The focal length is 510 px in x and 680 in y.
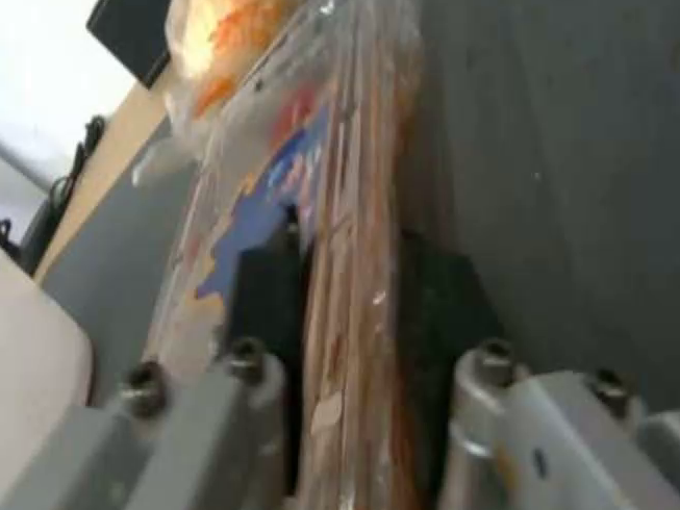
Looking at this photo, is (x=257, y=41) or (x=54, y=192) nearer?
(x=257, y=41)

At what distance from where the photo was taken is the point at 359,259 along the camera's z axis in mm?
118

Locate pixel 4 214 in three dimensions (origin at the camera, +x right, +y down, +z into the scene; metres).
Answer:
(-0.659, -0.059, 0.946)

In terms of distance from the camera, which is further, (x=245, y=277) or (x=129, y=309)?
(x=129, y=309)

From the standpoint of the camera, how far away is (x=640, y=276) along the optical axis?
12.0 centimetres

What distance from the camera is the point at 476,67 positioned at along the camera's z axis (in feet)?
0.611

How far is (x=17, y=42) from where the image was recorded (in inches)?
29.97

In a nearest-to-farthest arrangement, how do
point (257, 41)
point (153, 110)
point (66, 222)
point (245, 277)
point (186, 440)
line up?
point (186, 440) → point (245, 277) → point (257, 41) → point (153, 110) → point (66, 222)

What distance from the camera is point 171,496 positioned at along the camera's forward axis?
6.2 centimetres

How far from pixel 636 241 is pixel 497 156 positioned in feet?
0.161

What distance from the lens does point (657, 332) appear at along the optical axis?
0.371 ft

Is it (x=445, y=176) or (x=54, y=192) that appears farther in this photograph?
(x=54, y=192)

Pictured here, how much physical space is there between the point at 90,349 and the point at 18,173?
29.18 inches

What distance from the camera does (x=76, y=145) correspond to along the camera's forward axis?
0.883 metres

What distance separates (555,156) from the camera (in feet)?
0.486

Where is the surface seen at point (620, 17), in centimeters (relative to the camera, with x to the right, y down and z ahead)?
(8.0, -5.1, 15.1)

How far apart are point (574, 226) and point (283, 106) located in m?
0.106

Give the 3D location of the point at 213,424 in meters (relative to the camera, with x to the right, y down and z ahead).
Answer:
(-0.018, 0.018, 0.073)

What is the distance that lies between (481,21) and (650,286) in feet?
0.347

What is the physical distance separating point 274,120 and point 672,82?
124 millimetres

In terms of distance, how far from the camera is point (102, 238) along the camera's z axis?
1.547 ft

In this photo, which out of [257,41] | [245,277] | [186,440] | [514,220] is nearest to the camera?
[186,440]

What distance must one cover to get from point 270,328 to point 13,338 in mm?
241
